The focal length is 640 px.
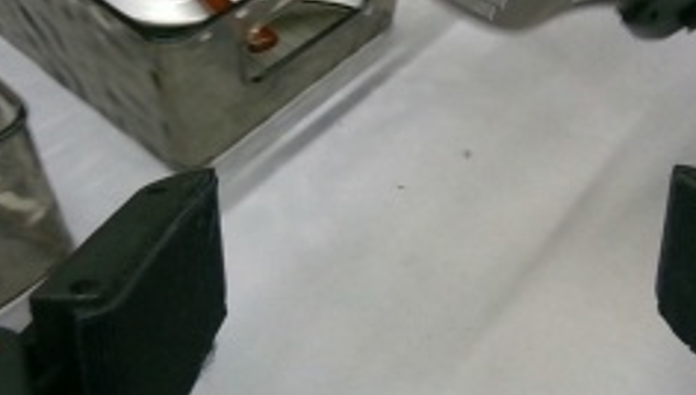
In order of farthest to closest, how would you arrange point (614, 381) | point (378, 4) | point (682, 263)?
point (378, 4)
point (614, 381)
point (682, 263)

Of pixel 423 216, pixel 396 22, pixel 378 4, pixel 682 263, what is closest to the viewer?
pixel 682 263

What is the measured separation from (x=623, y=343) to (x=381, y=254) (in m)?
0.102

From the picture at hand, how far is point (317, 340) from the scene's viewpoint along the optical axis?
23.9 centimetres

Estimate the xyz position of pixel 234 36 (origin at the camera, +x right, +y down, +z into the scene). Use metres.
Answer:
(-0.041, -0.059, 0.236)

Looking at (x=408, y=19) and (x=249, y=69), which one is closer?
(x=249, y=69)

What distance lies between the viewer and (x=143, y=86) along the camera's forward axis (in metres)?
0.242

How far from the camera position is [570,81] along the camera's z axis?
13.11 inches

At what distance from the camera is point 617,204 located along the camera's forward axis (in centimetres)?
28.8

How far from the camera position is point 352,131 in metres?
0.299

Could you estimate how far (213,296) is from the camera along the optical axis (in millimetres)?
97

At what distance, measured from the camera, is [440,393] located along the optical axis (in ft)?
0.758

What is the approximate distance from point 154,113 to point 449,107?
0.459ft

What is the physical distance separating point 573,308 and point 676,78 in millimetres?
170

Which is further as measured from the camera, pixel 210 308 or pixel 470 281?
pixel 470 281

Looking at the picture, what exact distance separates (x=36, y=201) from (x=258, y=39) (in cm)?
12.1

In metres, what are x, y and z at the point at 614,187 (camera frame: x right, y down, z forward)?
(0.126, -0.005, 0.294)

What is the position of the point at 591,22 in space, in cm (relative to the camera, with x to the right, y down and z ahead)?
(14.5, -10.4, 36.6)

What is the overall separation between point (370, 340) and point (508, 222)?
83 millimetres

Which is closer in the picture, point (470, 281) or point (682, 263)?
point (682, 263)

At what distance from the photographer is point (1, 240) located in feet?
0.694

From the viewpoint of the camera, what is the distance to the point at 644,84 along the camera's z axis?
338 millimetres
